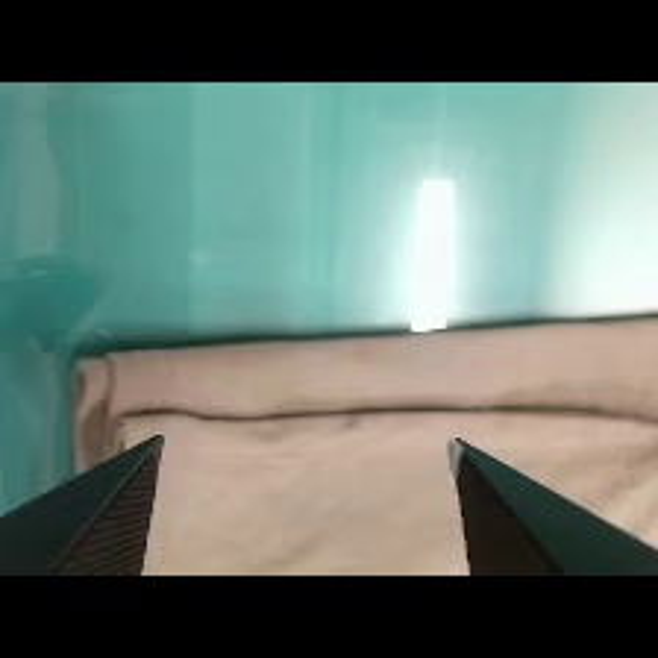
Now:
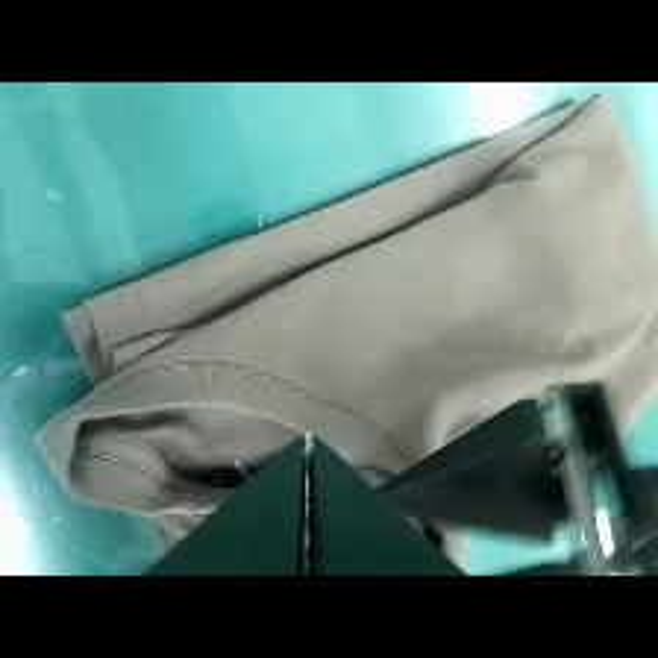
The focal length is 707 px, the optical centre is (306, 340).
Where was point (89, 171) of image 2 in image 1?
[223, 239]
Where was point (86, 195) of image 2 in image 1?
[211, 261]
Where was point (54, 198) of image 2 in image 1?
[180, 254]
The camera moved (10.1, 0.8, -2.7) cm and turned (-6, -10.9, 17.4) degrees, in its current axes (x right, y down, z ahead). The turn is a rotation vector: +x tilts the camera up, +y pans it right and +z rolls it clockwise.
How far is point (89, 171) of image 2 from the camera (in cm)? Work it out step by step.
Same point in image 1: (223, 239)
Lens distortion: small
Without the rotation = (223, 239) rotated by (6, 10.9, -17.4) degrees = (318, 174)
Parallax in x = 318 - 89 = 229 px
Pixels from centre = 318 - 306 = 12 px
Depth = (focal length * move right - pixels from centre * move ahead) / parallax = (707 * 10.1 - 12 * (-2.7)) / 229 = (7140.7 - (-32.4)) / 229 = 7173.1 / 229 = 31.3 cm
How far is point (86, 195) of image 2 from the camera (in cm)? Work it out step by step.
Same point in image 1: (211, 261)
Lens distortion: small
Without the rotation = (211, 261) rotated by (6, 10.9, -17.4) degrees = (313, 199)
Parallax in x = 313 - 86 = 227 px
Pixels from centre = 313 - 306 = 7 px
Depth = (focal length * move right - pixels from centre * move ahead) / parallax = (707 * 10.1 - 7 * (-2.7)) / 227 = (7140.7 - (-18.9)) / 227 = 7159.6 / 227 = 31.5 cm
